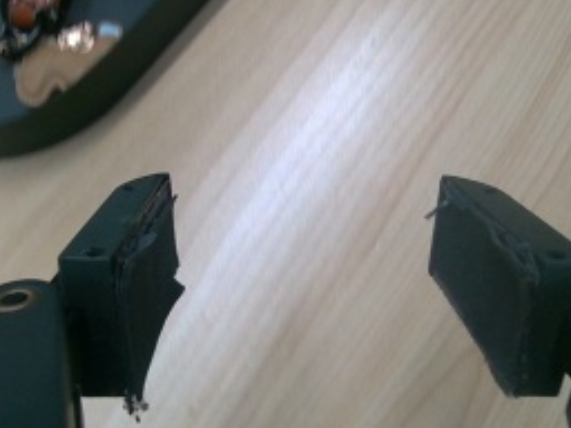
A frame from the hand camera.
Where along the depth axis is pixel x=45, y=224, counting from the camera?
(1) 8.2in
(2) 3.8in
1
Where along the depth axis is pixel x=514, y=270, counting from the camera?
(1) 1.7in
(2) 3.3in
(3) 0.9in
2
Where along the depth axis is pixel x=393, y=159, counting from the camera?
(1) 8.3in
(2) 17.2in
1
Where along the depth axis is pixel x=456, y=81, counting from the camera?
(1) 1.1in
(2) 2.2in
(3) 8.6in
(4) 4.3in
3
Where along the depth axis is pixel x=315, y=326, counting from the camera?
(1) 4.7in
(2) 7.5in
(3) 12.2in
2
